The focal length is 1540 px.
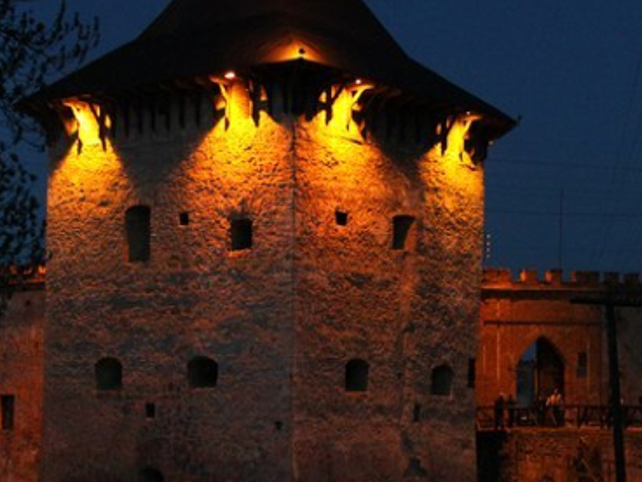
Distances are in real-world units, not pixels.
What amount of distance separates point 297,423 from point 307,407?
1.61ft

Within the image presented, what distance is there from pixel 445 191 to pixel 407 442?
263 inches

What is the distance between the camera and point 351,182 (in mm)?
37856

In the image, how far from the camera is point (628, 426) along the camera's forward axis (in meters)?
41.9

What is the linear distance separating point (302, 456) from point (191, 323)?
4492 millimetres

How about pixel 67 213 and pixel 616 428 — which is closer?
pixel 616 428

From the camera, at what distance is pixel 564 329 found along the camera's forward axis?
47223 millimetres

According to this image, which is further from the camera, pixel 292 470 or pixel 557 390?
pixel 557 390

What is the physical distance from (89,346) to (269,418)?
5.98 meters

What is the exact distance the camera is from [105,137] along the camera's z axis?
4035cm

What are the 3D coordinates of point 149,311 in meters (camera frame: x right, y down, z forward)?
(-4.26, 1.76, 38.61)

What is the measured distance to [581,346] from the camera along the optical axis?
1865 inches

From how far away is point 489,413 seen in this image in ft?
147

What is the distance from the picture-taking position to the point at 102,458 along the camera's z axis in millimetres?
38887

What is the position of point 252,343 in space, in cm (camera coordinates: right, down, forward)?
(-163, 243, 3683)

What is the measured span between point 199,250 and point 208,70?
4.40 metres

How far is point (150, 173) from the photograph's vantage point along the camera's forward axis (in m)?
39.1

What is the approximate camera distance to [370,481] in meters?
37.2

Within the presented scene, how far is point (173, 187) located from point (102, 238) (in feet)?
8.90

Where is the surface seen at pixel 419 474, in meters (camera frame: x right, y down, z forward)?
(2.45, 5.80, 38.30)

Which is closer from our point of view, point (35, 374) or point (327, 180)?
point (327, 180)
